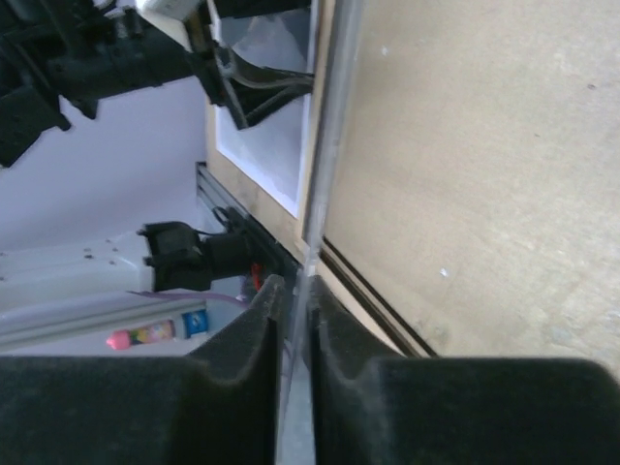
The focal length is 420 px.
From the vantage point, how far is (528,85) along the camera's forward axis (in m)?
0.22

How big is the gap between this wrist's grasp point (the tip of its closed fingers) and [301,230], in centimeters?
31.6

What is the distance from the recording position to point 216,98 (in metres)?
0.35

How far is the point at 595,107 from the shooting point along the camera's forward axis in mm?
192

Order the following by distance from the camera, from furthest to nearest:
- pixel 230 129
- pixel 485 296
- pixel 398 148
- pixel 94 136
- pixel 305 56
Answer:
pixel 94 136 > pixel 230 129 > pixel 305 56 > pixel 398 148 > pixel 485 296

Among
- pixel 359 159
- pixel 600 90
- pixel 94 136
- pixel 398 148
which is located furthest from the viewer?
pixel 94 136

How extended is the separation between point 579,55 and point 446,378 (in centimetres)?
21.1

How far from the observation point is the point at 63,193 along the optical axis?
28.52 inches

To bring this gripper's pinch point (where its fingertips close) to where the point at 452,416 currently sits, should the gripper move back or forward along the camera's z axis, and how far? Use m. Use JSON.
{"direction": "back", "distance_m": 0.110}

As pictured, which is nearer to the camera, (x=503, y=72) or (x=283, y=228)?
(x=503, y=72)

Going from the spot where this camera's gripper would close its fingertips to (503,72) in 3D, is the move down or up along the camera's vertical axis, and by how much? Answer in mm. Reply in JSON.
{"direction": "up", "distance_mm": 104}

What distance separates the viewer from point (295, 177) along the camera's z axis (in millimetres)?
459

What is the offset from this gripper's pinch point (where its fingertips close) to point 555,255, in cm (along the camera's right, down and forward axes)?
(13.2, -0.6, 6.9)

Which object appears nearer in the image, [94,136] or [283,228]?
[283,228]

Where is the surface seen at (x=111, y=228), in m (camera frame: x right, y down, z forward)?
(-0.381, -0.008, 0.795)

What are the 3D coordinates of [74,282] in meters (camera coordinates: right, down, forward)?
(-0.269, 0.057, 0.468)

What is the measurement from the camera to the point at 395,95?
1.006 ft

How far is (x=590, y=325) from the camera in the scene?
20.8cm

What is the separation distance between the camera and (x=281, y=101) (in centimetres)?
37.5

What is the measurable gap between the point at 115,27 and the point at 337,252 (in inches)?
10.32

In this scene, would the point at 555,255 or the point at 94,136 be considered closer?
the point at 555,255

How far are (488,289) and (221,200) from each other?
0.54 metres

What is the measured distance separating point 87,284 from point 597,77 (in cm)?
49.6

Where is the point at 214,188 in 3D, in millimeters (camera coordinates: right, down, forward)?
(-173, -79, 755)

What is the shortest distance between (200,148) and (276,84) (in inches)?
19.90

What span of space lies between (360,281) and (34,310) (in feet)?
2.33

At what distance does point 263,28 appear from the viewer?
476mm
